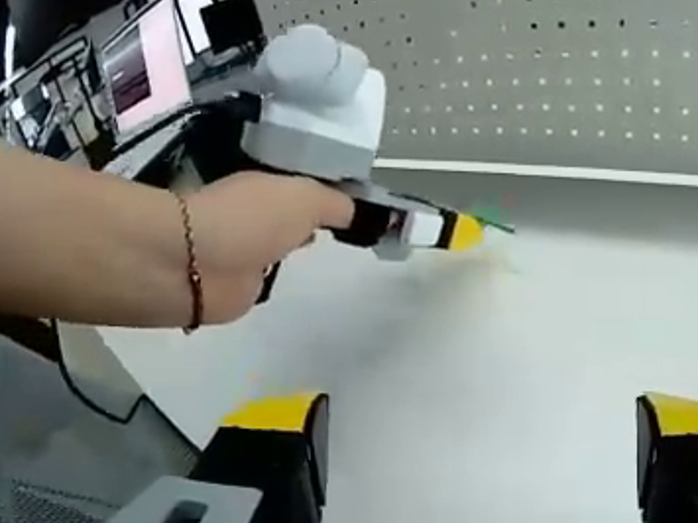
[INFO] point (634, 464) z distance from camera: 16.2 cm
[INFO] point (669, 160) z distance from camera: 27.4 cm
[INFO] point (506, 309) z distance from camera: 27.8 cm
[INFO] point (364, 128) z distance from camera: 20.9 cm
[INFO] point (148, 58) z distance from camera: 70.6 cm
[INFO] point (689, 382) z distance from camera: 17.3 cm
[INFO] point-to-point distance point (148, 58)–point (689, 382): 93.9 cm
